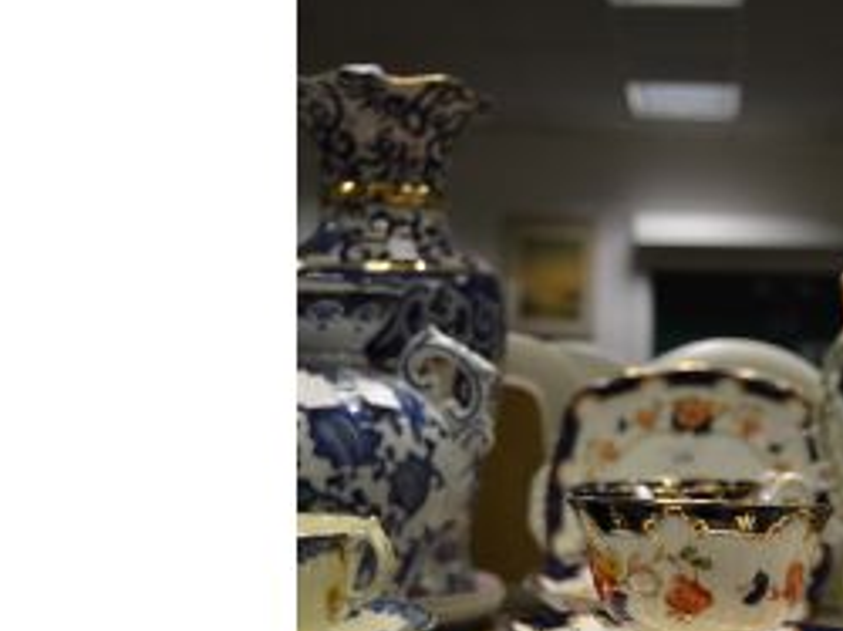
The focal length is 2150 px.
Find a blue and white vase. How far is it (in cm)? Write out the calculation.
Position in the image: (392, 322)
Endpoints: (379, 72), (413, 592)
Size in the image = √((413 - 379)² + (592 - 72)²) = 521 px
True size ≈ 28.1 cm
Depth = focal length · true size / size in the image = 2150 · 28.1 / 521 = 116.0 cm
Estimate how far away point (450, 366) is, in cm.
114.6
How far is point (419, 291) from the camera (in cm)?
120.4
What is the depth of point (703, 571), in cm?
84.9
